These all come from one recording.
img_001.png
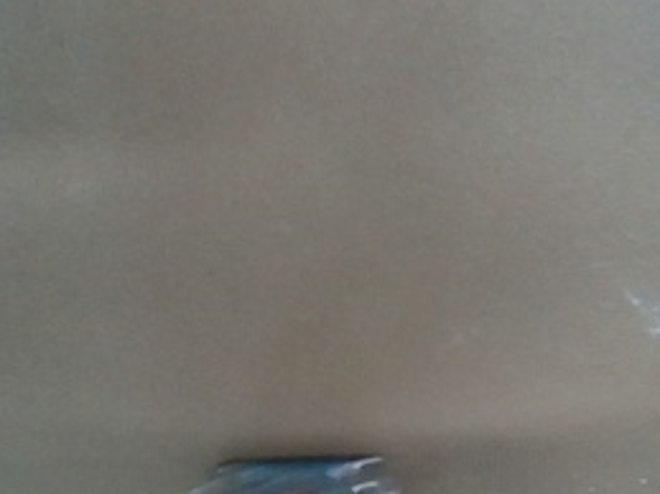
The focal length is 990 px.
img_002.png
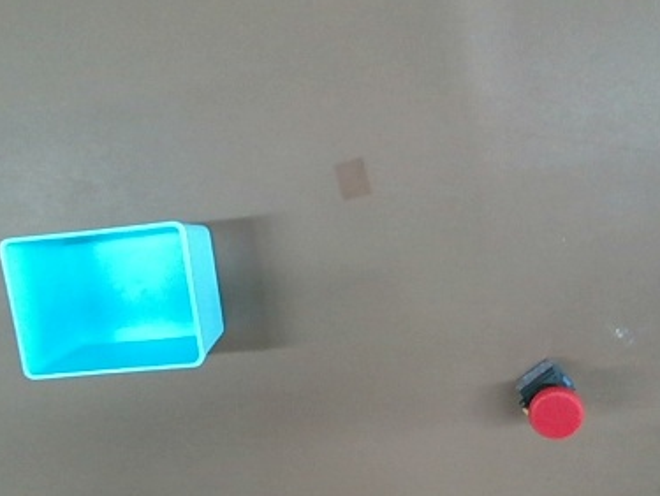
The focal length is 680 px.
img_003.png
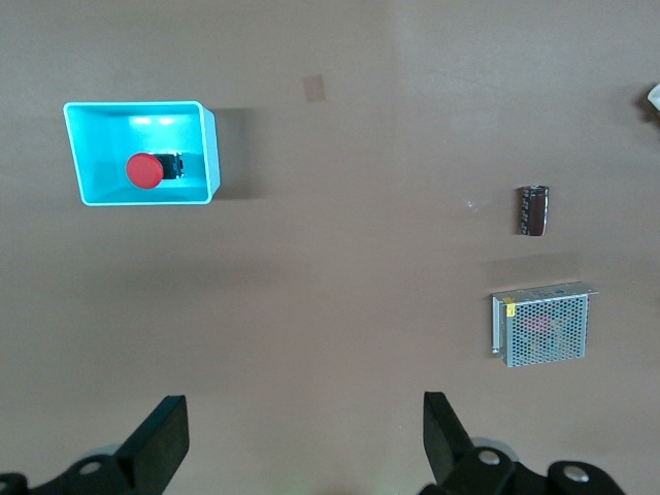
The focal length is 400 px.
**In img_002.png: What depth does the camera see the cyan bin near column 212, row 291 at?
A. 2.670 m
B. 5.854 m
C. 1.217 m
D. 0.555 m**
D.

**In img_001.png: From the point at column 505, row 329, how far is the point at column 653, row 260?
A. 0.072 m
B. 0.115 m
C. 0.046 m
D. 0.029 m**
D.

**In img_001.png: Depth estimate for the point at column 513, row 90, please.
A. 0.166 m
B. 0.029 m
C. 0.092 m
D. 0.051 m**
A.

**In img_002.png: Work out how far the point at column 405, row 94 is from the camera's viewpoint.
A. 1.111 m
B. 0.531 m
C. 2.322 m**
B.

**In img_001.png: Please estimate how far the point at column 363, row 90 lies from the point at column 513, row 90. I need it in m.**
0.025 m

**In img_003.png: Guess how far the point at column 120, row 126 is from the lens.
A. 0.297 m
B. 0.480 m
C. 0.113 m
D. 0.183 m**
B.

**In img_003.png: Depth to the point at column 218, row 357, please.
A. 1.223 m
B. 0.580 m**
B.

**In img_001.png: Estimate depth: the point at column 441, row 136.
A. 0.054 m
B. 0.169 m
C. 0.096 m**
B.

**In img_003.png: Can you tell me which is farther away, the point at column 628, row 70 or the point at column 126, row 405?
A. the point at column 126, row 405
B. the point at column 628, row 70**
A.

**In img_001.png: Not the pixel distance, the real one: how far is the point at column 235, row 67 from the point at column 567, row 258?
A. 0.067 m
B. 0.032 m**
A.

